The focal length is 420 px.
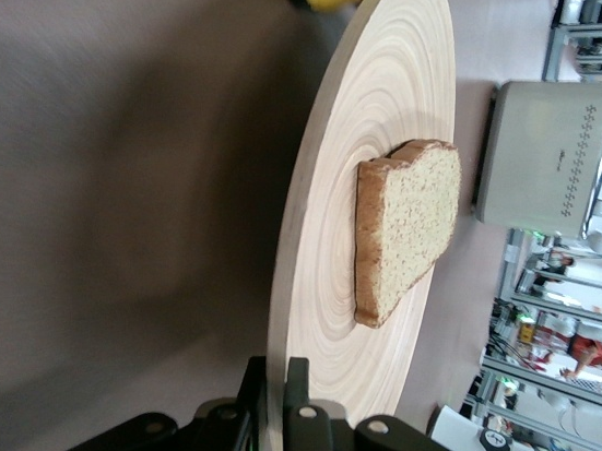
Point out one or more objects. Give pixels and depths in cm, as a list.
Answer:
- plate (372, 93): 23.3 cm
- toast (410, 228): 29.5 cm

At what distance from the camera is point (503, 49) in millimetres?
723

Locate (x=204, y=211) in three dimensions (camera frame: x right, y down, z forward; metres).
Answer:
(-0.045, -0.007, 0.200)

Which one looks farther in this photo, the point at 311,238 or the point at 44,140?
the point at 311,238

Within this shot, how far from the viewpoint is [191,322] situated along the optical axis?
0.206 metres

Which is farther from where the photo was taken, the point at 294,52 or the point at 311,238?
the point at 294,52

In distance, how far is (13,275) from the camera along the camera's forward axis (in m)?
0.133

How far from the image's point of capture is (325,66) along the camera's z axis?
0.262 m

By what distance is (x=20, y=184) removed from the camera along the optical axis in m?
0.130

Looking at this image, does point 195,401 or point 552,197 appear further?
point 552,197

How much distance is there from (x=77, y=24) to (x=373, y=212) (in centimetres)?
17.5

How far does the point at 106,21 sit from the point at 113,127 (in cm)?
3.5

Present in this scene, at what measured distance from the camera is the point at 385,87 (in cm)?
24.8

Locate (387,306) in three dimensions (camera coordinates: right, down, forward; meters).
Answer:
(0.060, 0.056, 0.290)

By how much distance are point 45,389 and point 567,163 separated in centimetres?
73.1

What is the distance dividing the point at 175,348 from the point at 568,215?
2.215 ft

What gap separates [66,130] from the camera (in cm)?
13.9

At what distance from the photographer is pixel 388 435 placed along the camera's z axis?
0.105 m
